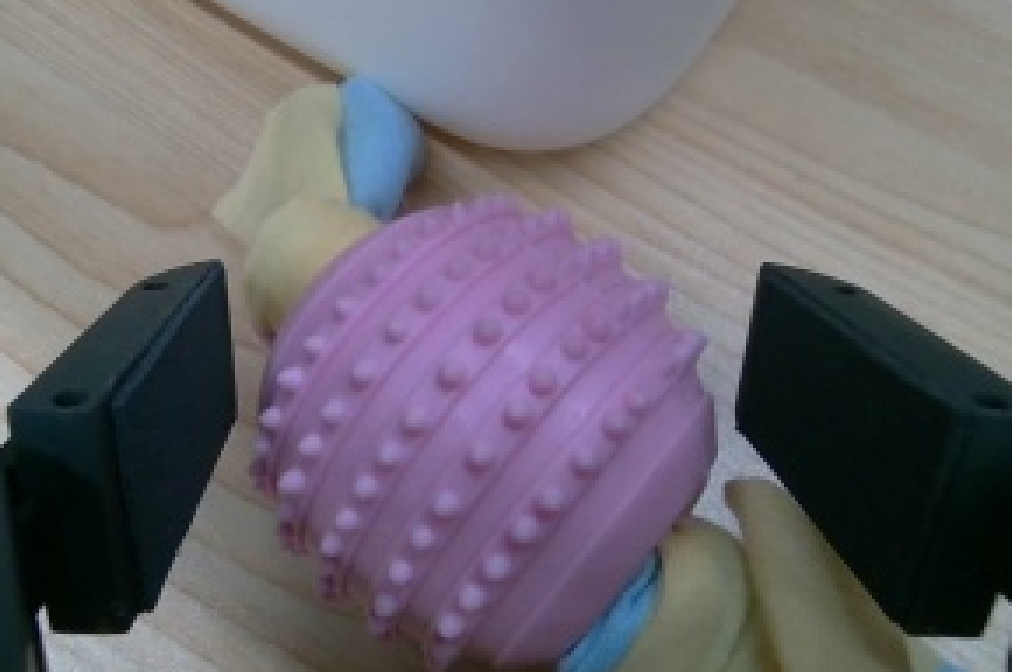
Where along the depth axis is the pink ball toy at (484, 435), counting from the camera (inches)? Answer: It's roughly 2.6 inches from the lens.
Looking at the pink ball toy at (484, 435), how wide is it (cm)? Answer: It's about 4.1 centimetres across.
